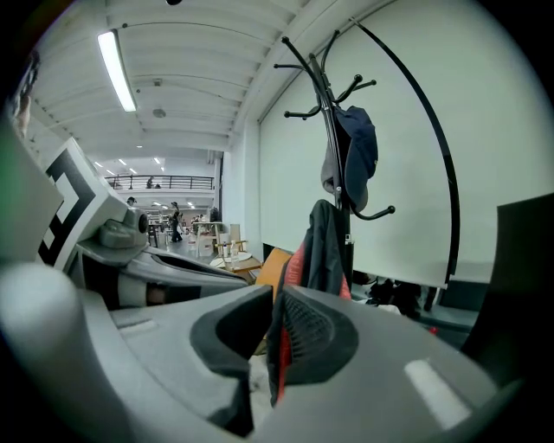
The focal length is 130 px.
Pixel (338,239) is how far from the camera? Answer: Maybe 20.1 cm.
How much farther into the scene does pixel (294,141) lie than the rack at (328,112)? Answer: 78.3 cm more distance.
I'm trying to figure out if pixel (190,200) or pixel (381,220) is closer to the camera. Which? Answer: Should be pixel (381,220).
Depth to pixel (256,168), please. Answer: Close to 174.3 cm.
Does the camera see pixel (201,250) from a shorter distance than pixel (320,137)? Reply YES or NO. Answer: NO
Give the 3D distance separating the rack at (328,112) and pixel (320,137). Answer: I get 61.8 cm.
